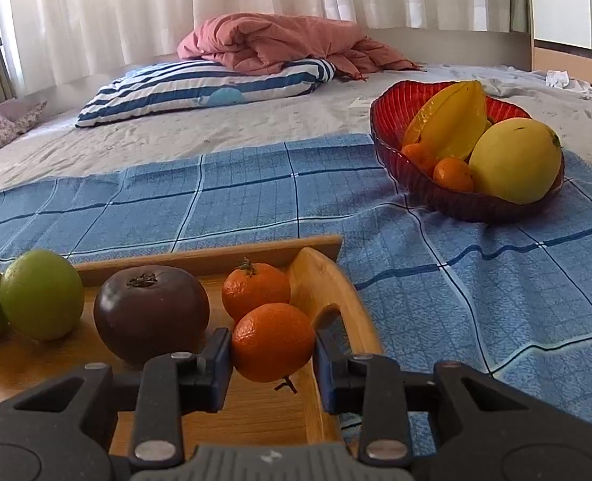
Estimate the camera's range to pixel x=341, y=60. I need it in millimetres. 1126
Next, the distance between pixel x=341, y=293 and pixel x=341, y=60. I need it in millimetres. 1091
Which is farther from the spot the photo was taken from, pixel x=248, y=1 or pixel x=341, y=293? pixel x=248, y=1
